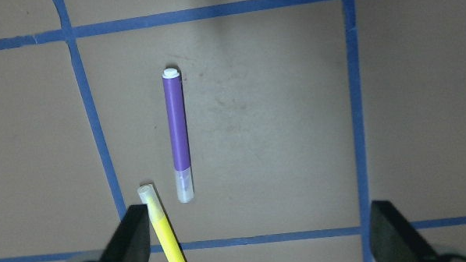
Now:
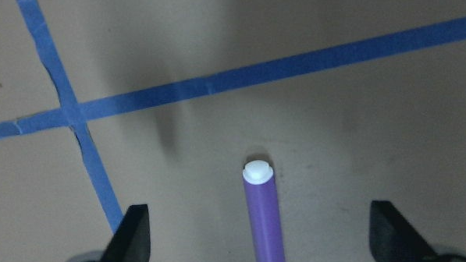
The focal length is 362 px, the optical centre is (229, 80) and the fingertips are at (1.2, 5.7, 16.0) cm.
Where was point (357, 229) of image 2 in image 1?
[228, 116]
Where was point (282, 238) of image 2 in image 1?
[186, 121]
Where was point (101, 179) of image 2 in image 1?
[81, 75]
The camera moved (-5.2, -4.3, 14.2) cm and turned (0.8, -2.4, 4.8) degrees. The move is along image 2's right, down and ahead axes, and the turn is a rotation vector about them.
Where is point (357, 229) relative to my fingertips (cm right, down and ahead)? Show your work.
In image 1: (228, 116)
Lens distortion: small
With the camera's turn undone = (228, 116) rotated by (-0.8, 2.4, -4.8) degrees = (246, 120)
Disparity in x = 246 - 357 = -111 px
Pixels from centre = 246 - 229 = 17 px
Depth = (focal length × move right - pixels from centre × move ahead) / disparity = (362 × (-5.2) - 17 × 14.2) / (-111) = (-1882.4 - 241.4) / (-111) = -2123.8 / (-111) = 19.1 cm
Right of the camera = (x - centre x) × depth / focal length = (357 - 229) × 19.1 / 362 = 6.8 cm
Down from the camera = (y - centre y) × depth / focal length = (229 - 80) × 19.1 / 362 = 7.9 cm
From the fingertips = (right, down, depth) - fingertips = (6.8, 7.9, 19.1) - (1.2, 5.7, 16.0) = (5.6, 2.2, 3.1) cm
Between the fingers? no
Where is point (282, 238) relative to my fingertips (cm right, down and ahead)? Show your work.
In image 1: (186, 121)
Lens distortion: small
With the camera's turn undone = (186, 121) rotated by (-0.8, 2.4, -4.8) degrees = (205, 129)
Disparity in y = 129 - 238 = -109 px
Pixels from centre = 129 - 80 = 49 px
Depth = (focal length × move down - pixels from centre × move ahead) / disparity = (362 × (-4.3) - 49 × 14.2) / (-109) = (-1556.6 - 695.8) / (-109) = -2252.4 / (-109) = 20.7 cm
Right of the camera = (x - centre x) × depth / focal length = (282 - 229) × 20.7 / 362 = 3.0 cm
Down from the camera = (y - centre y) × depth / focal length = (238 - 80) × 20.7 / 362 = 9.0 cm
From the fingertips = (right, down, depth) - fingertips = (3.0, 9.0, 20.7) - (1.2, 5.7, 16.0) = (1.8, 3.3, 4.7) cm
Between the fingers? no
